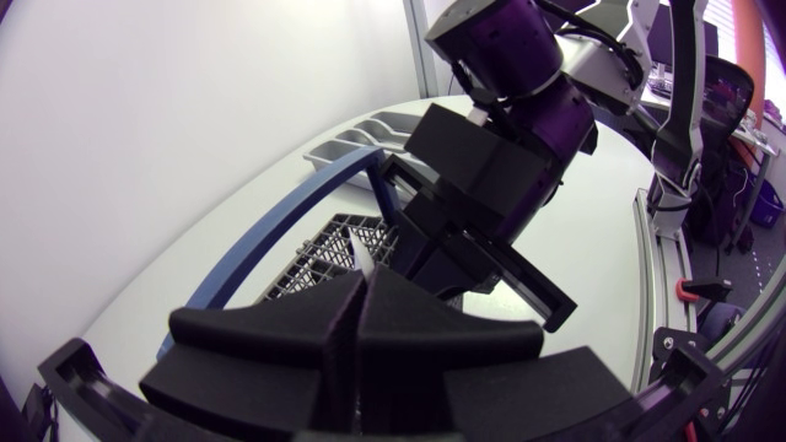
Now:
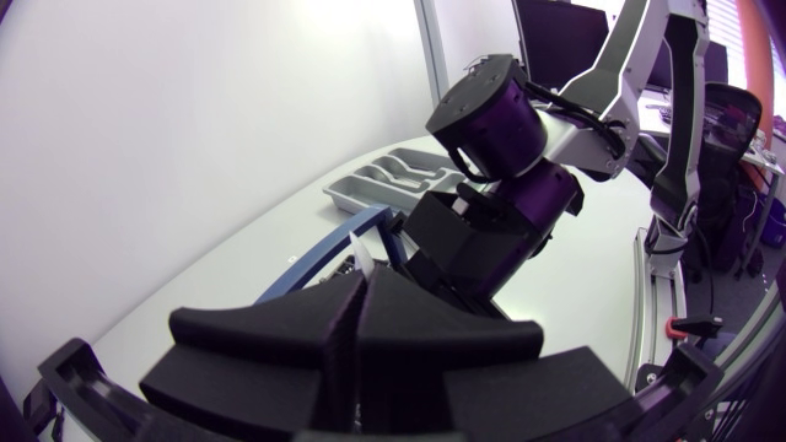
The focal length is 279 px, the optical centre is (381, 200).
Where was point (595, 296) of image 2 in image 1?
[599, 257]
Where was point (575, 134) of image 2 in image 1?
[593, 52]
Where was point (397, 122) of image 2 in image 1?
[379, 91]
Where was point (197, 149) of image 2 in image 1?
[171, 122]
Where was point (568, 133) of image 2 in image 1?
[585, 50]
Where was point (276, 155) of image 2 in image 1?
[254, 124]
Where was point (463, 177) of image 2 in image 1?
hidden
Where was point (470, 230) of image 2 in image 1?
[497, 138]
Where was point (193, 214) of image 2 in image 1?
[169, 191]
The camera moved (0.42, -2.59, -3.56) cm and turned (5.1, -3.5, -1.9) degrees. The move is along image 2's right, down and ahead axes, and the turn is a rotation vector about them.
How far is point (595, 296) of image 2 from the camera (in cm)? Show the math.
Same point in image 1: (599, 257)
Lens distortion: too large to triangulate
Depth ≈ 30.4 cm
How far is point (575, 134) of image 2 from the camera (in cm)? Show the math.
Same point in image 1: (593, 52)
Lens distortion: too large to triangulate
Depth ≈ 13.6 cm
